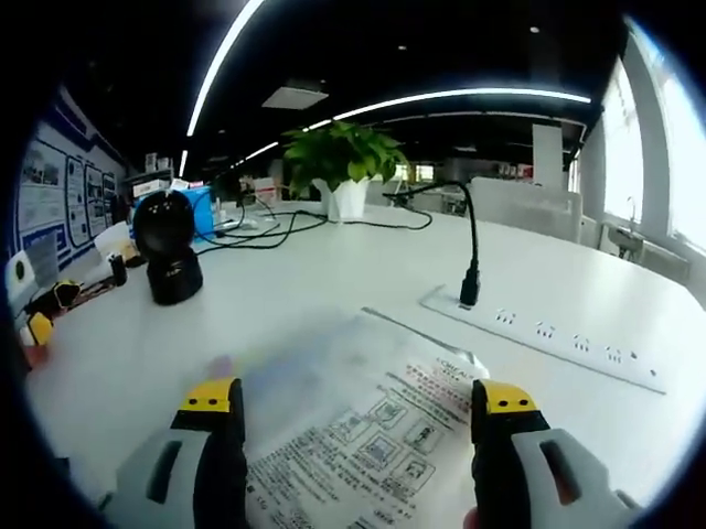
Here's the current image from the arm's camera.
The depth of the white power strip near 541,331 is 165 millimeters.
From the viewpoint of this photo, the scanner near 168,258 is 206 millimeters away.
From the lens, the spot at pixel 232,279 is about 283 millimeters away.
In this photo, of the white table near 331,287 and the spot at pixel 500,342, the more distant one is the white table near 331,287.
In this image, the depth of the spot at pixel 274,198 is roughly 1142 millimeters.
